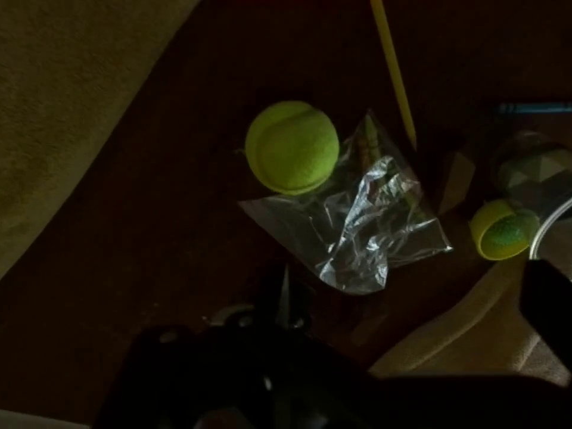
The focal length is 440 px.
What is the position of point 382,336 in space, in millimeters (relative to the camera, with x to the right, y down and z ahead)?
(114, 144, 503)

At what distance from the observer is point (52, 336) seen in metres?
0.442

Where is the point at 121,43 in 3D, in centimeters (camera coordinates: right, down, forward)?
(-10.0, -10.4, 27.8)

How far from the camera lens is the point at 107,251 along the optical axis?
0.386 metres

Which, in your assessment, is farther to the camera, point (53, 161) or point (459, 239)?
point (459, 239)

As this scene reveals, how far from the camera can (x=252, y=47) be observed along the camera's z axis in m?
0.294

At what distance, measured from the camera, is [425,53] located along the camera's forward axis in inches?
12.05

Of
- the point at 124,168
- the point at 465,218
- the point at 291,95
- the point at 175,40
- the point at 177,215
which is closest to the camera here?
the point at 175,40

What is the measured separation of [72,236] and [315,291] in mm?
222

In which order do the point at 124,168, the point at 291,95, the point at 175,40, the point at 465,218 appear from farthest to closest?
the point at 465,218 > the point at 124,168 > the point at 291,95 > the point at 175,40

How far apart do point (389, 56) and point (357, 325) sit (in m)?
0.269

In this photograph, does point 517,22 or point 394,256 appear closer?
point 517,22

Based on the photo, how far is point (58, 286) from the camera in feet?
1.329

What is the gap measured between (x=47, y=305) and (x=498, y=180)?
41.7 cm

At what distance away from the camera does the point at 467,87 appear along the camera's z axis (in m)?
0.325

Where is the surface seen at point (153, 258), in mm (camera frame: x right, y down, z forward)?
(-115, 39, 395)

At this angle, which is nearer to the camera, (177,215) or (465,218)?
(177,215)

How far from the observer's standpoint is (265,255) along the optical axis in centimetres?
40.5

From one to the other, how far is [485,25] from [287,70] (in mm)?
143

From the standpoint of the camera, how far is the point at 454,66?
0.313 metres

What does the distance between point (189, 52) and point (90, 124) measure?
0.275ft

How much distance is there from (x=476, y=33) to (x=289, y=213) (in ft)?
0.630

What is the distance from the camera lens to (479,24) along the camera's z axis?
296 millimetres
